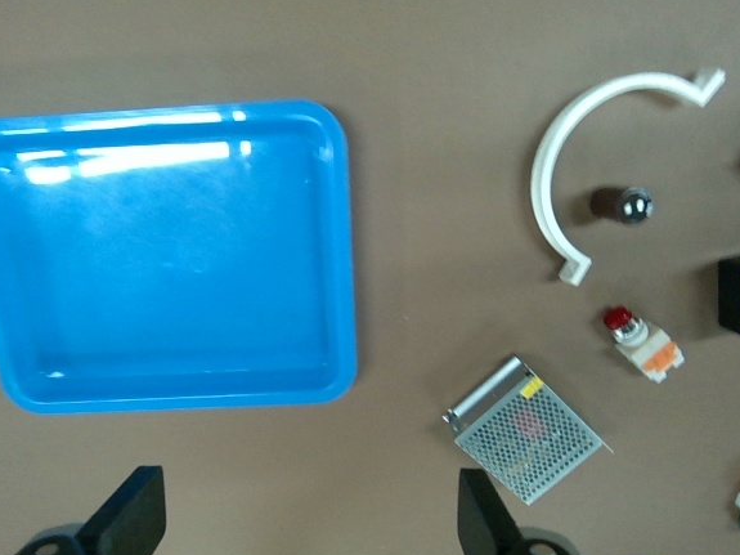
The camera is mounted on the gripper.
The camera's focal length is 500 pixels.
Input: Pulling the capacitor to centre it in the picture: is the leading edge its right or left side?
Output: Left
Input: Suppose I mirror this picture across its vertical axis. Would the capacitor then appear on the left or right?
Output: Left
